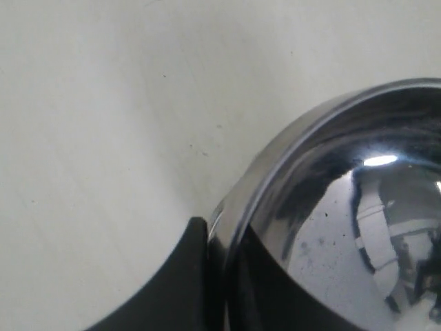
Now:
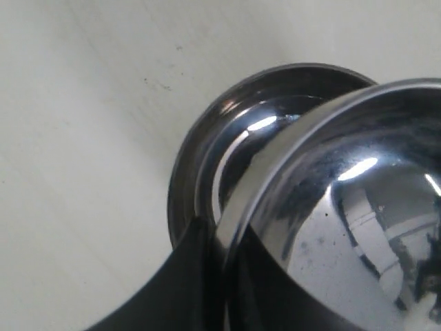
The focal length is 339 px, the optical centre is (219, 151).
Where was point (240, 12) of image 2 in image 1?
[268, 107]
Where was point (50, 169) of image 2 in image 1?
[110, 203]
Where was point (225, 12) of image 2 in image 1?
[257, 106]
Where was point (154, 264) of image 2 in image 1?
hidden
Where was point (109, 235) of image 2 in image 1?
[144, 258]
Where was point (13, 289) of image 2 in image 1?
[65, 289]
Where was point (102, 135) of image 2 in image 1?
[152, 182]
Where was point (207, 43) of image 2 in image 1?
[240, 126]
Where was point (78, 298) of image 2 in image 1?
[112, 303]
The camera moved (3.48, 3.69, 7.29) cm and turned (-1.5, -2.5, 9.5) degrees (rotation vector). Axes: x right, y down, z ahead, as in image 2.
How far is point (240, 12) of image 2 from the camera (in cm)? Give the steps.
Same point in image 1: (268, 107)
Lens distortion: small
Without the rotation = (268, 107) rotated by (1.5, 2.5, -9.5) degrees = (275, 89)
Shift in y = 89 − 12 = 77 px
Pixels from centre = 89 − 151 = -62 px
Depth = (focal length × move down − pixels from centre × move ahead) / shift = (339 × 3.69 − (-62) × 7.29) / 77 = (1250.91 − (-451.98)) / 77 = 1702.89 / 77 = 22.1 cm
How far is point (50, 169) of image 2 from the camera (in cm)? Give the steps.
Same point in image 1: (110, 203)
Lens distortion: small
Without the rotation = (110, 203) rotated by (1.5, 2.5, -9.5) degrees = (136, 209)
Shift in x = 136 − 50 = 86 px
Pixels from centre = 136 − 219 = -83 px
Depth = (focal length × move right − pixels from centre × move ahead) / shift = (339 × 3.48 − (-83) × 7.29) / 86 = (1179.72 − (-605.07)) / 86 = 1784.79 / 86 = 20.8 cm
